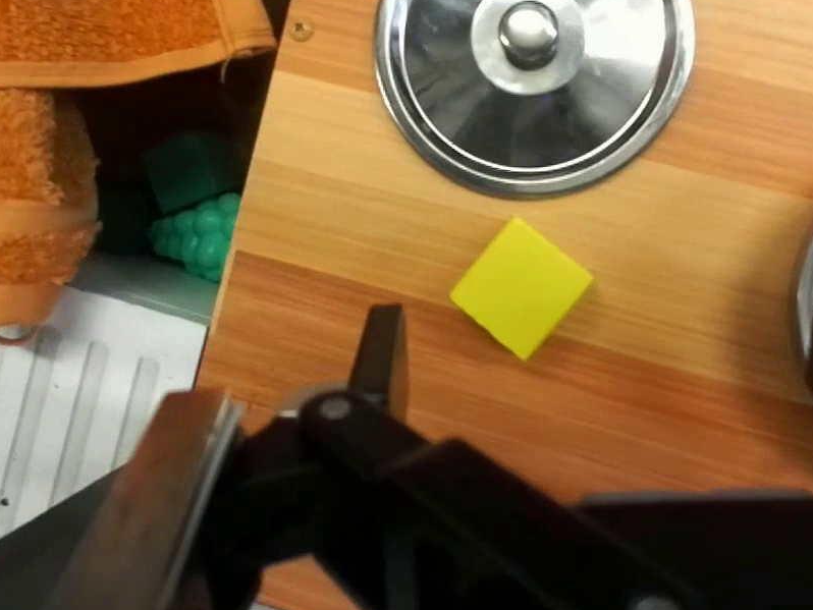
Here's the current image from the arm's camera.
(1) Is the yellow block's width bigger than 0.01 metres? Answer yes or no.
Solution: yes
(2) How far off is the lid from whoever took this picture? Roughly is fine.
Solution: 0.25 metres
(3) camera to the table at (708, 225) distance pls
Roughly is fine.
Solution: 0.25 metres
